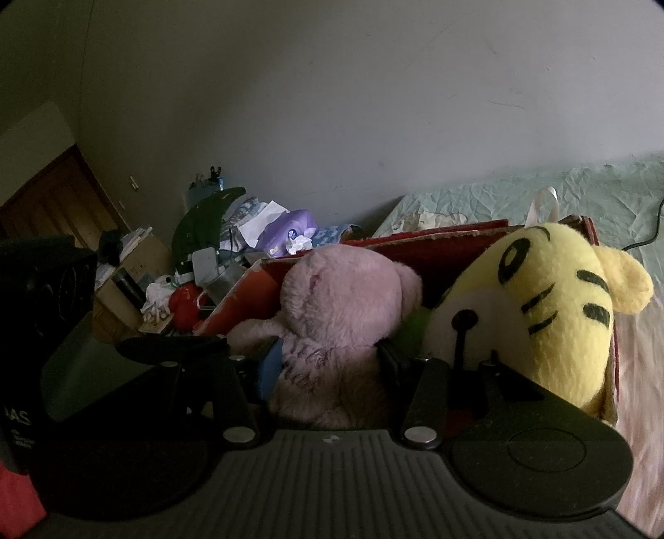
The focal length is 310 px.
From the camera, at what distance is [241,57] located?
57.0 centimetres

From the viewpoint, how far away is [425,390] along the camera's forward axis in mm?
73

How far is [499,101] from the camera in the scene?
0.388 m

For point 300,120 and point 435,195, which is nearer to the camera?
point 435,195

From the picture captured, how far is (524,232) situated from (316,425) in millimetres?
117

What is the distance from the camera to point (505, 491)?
0.036m

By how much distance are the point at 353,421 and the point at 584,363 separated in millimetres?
85

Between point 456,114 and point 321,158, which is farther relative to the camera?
point 321,158

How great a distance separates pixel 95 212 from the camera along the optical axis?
1.744 metres

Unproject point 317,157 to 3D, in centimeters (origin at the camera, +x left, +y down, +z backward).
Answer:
(3.9, -25.1, -67.7)

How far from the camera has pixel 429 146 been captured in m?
0.517

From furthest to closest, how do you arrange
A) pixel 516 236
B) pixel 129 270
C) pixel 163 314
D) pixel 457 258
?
pixel 129 270 → pixel 163 314 → pixel 457 258 → pixel 516 236

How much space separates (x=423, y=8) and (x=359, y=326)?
49.7cm

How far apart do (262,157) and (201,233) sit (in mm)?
263

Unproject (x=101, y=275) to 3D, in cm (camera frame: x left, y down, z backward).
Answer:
(88.1, 3.1, -92.5)

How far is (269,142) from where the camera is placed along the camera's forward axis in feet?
2.357

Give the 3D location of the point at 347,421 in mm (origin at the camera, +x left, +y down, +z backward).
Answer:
(-5, 59, -107)

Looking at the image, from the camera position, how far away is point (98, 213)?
176.3cm

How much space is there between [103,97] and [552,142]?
1701 mm

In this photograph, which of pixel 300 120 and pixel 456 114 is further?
pixel 300 120

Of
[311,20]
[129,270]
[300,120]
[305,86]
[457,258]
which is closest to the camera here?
[457,258]

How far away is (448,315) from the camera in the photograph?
128 millimetres

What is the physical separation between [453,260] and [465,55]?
389 mm
